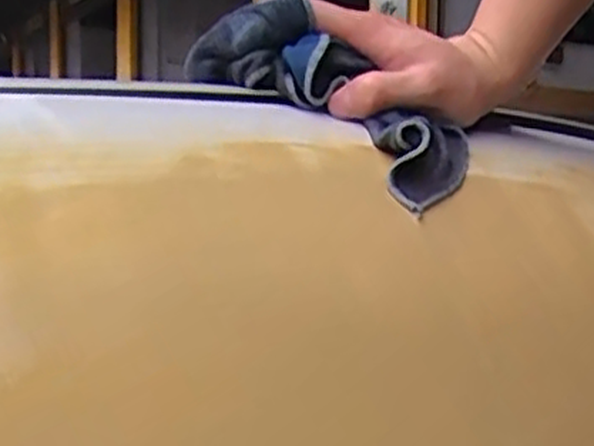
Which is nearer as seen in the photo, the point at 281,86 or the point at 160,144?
the point at 160,144

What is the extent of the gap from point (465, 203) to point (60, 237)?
196 mm

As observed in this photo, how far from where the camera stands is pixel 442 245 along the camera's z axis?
0.38m

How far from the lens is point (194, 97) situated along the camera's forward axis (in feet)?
1.45

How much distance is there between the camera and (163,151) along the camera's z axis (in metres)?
0.38

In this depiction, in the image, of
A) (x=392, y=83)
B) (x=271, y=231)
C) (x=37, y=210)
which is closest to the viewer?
(x=37, y=210)

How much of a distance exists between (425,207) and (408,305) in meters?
0.06

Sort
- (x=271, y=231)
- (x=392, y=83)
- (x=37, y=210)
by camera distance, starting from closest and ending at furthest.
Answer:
1. (x=37, y=210)
2. (x=271, y=231)
3. (x=392, y=83)

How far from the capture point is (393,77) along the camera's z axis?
17.55 inches

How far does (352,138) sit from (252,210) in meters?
0.10

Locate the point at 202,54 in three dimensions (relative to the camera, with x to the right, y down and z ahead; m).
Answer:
(-0.053, -0.095, 0.465)

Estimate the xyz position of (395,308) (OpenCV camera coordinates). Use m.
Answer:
(0.043, 0.037, 0.355)

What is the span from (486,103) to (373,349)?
20.1cm

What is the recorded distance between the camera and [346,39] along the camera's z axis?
0.47m

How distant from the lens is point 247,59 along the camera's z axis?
0.46 meters

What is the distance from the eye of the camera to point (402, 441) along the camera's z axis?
13.39 inches

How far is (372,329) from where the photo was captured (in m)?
0.35

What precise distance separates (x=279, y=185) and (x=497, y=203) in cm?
11.9

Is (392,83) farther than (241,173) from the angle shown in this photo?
Yes

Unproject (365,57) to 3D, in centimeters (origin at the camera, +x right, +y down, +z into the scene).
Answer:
(3.9, -9.5, 46.8)

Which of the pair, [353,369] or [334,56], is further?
[334,56]

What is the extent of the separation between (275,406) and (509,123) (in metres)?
0.30

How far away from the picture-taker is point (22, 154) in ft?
1.14
